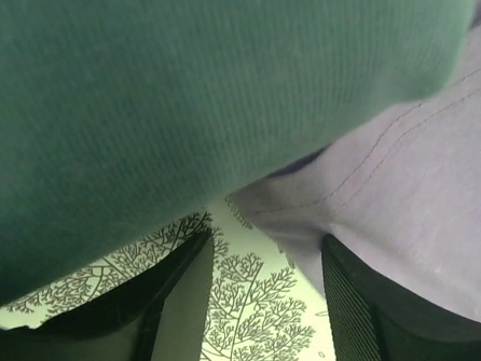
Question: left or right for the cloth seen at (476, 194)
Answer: Going by the photo, right.

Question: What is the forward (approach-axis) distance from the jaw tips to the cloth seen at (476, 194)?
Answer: 1.5 cm along the approach axis.

